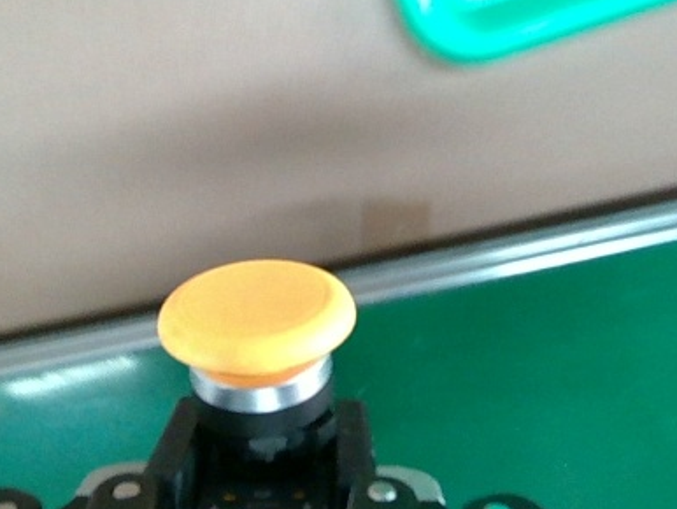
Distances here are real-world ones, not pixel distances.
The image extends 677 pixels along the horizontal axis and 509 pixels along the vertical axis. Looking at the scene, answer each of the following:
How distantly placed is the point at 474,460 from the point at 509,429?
0.017 metres

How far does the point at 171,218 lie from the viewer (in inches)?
11.57

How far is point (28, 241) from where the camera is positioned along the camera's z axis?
11.78 inches

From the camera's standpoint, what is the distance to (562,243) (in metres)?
0.231

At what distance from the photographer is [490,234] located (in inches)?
11.53

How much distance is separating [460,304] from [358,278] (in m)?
0.038

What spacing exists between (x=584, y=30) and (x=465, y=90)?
0.050 metres

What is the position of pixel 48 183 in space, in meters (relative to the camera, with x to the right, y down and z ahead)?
(-0.126, -0.031, 0.290)

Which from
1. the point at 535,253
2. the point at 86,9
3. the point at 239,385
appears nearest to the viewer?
the point at 239,385

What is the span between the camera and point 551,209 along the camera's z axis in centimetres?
28.9

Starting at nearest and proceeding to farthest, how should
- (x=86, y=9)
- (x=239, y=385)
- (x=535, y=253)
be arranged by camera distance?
(x=239, y=385)
(x=535, y=253)
(x=86, y=9)

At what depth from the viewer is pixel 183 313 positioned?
0.464ft

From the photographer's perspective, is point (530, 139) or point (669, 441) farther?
point (530, 139)

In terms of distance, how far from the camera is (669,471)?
0.247m

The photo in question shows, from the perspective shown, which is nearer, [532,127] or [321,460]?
[321,460]

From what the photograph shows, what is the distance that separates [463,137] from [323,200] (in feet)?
0.211

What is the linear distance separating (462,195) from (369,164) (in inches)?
1.63

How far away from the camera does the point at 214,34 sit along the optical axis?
267 millimetres

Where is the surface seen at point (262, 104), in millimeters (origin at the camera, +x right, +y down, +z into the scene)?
(-32, -62, 276)

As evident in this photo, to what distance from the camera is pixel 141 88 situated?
275mm

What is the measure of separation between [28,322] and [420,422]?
0.613 ft

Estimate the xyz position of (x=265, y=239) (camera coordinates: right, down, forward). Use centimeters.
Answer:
(-3.2, -0.7, 29.6)

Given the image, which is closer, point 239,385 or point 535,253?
point 239,385
